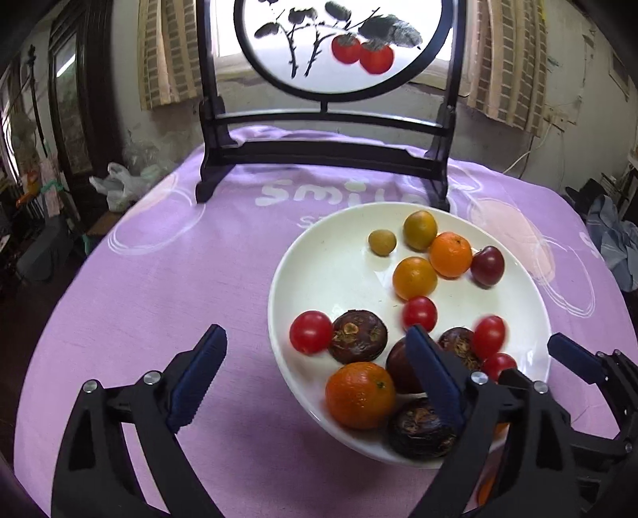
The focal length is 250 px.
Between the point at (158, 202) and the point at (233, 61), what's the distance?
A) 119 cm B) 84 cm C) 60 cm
B

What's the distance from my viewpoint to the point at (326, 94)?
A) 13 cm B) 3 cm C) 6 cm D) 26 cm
D

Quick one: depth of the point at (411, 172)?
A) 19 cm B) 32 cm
B

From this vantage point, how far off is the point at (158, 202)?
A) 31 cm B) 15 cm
A

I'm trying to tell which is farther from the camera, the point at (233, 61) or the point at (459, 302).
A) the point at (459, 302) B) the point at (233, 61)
B

